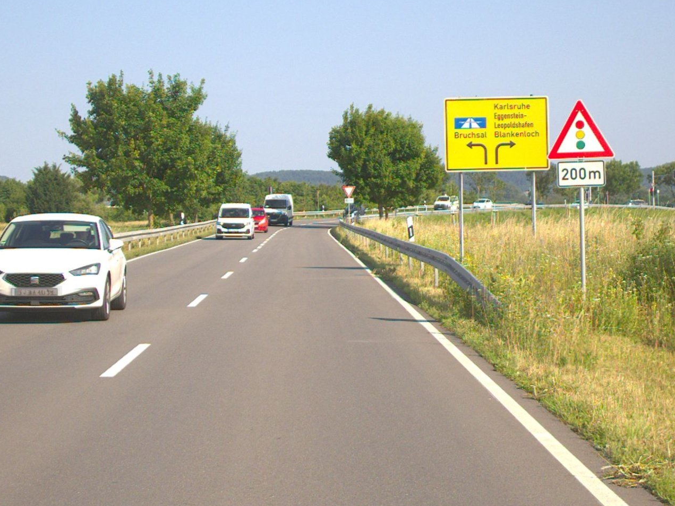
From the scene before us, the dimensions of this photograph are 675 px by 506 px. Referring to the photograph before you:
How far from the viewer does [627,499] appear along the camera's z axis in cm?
967

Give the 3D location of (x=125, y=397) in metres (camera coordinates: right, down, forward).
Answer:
(-1.71, 1.16, 14.65)

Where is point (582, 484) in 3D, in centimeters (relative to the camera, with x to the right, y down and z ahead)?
(137, 128, 1016)

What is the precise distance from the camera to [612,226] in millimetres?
33853

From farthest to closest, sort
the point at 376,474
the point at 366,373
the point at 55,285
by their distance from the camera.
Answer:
the point at 55,285
the point at 366,373
the point at 376,474

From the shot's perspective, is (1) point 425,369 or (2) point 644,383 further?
(1) point 425,369

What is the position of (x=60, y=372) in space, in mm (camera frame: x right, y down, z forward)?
(-2569, 1105, 16907)

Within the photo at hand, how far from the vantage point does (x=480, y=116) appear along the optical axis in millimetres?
43626

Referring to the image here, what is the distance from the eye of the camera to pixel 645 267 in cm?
2633

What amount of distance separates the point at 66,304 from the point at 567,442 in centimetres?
1417

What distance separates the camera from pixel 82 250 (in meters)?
25.7

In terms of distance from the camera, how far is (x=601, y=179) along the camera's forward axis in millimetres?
22532

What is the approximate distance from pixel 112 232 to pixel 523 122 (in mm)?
18149

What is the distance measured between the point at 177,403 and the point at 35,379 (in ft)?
7.90

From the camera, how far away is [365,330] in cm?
2266

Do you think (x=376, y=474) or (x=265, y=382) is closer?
(x=376, y=474)

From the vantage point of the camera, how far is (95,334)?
21800 mm

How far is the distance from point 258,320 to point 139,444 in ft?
41.4

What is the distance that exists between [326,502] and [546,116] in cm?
3476

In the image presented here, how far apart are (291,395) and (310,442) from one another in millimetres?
2970

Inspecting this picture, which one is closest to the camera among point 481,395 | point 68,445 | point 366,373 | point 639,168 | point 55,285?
point 68,445

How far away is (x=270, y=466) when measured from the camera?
35.6 feet
